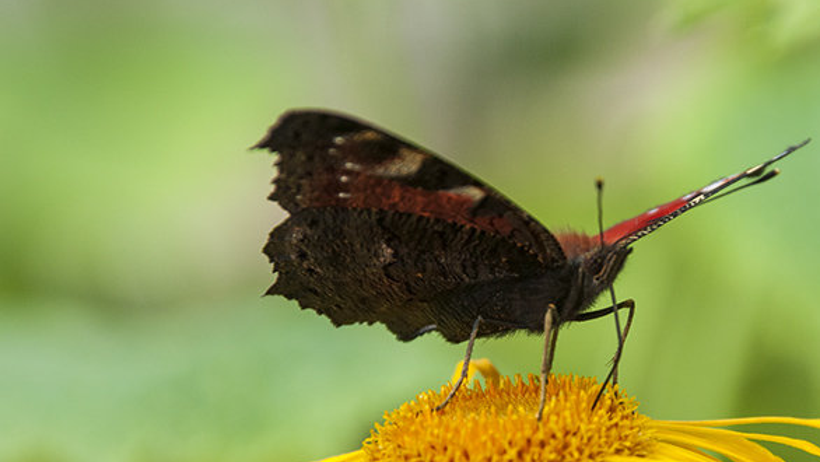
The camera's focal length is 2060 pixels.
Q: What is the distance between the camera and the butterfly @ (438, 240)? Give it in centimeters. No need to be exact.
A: 20 cm
